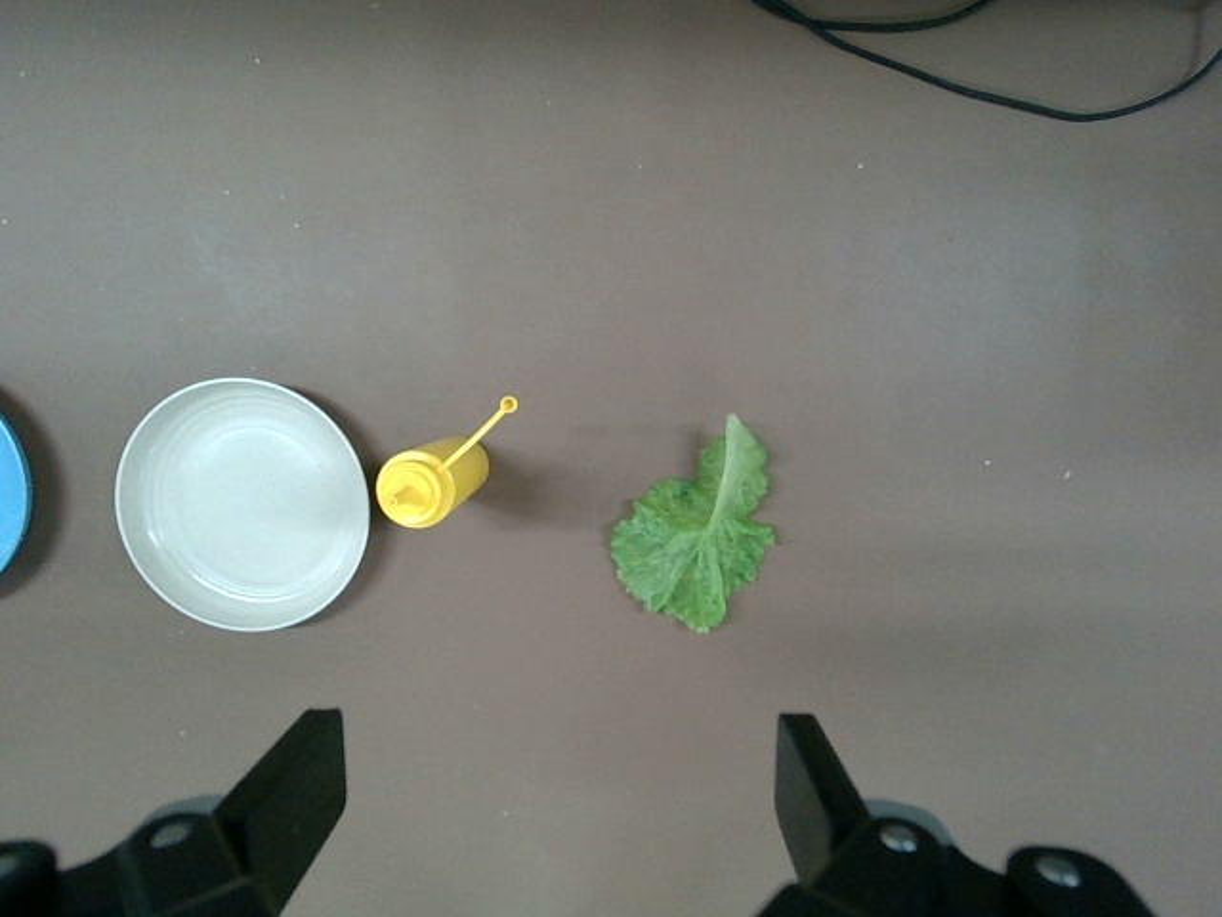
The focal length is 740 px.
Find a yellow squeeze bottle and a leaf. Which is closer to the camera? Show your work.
Yellow squeeze bottle: at (430, 478), depth ≈ 43.1 cm
Leaf: at (690, 545), depth ≈ 57.0 cm
Compare the depths: 43.1 < 57.0
Closer: yellow squeeze bottle
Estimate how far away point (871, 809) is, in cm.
61.3
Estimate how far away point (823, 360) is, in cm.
57.2
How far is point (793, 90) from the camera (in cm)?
54.9
